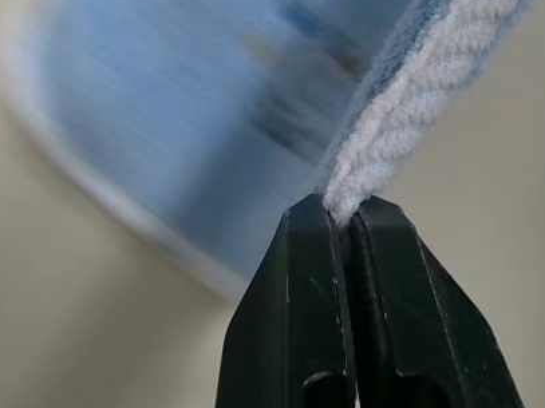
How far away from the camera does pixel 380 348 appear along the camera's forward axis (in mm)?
62

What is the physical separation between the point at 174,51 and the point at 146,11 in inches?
0.76

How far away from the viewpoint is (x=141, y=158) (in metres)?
0.18

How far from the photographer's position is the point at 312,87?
174mm

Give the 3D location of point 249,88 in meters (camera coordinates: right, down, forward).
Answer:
(-0.008, -0.039, 0.177)

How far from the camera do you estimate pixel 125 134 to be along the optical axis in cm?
17.9

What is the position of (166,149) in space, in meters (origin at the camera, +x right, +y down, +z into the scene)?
(-0.035, -0.018, 0.177)

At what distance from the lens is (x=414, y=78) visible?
3.31 inches

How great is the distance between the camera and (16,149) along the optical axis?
18.2 cm

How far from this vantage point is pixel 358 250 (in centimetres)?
7.7

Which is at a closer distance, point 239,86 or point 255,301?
point 255,301

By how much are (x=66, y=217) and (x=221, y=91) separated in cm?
6.6

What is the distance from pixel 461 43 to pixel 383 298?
0.05 metres

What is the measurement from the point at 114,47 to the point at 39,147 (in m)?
0.04

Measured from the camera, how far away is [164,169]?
0.577ft

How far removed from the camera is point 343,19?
0.579ft

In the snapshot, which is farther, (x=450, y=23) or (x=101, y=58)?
(x=101, y=58)

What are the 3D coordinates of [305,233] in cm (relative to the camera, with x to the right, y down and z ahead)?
(0.5, 0.4, 7.6)

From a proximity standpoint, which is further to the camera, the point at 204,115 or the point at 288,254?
the point at 204,115

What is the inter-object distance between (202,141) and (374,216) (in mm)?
106
